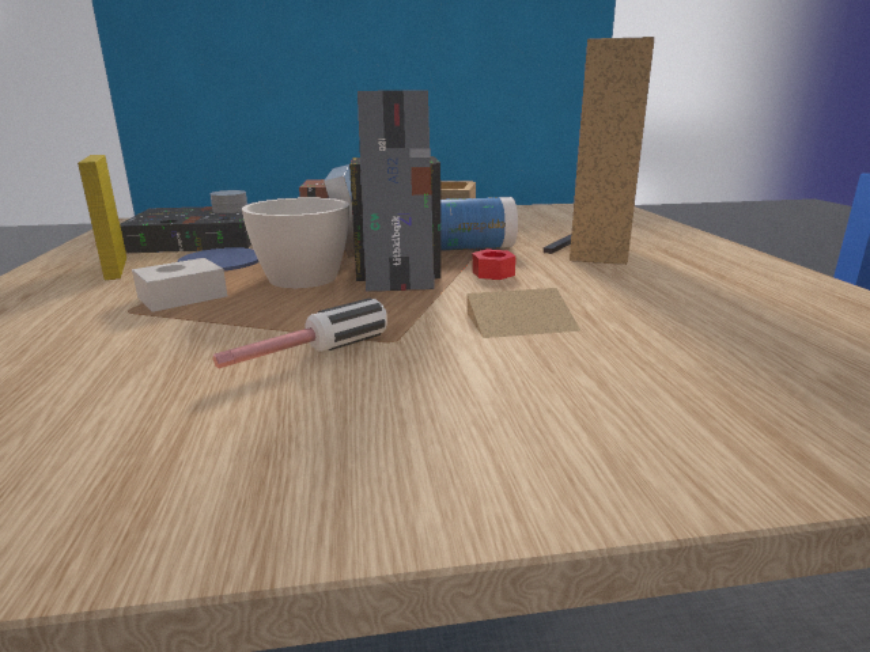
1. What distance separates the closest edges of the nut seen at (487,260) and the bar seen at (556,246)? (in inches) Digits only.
3.4
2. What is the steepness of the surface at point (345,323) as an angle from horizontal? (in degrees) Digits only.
67
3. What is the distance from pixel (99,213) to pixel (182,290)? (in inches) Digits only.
5.5
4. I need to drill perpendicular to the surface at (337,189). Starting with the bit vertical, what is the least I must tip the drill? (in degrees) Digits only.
89
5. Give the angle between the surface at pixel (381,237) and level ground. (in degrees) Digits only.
73
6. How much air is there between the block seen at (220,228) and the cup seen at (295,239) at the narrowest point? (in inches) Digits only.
4.4
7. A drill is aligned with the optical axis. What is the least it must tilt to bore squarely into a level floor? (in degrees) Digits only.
68
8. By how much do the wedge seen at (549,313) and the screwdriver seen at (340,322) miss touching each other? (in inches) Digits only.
2.7
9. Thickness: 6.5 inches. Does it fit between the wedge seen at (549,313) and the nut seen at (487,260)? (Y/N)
N.
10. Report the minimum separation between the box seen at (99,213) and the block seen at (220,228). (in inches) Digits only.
1.0
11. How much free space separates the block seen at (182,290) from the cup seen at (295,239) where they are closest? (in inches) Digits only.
1.4
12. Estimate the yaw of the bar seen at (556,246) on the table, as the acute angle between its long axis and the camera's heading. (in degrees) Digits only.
34
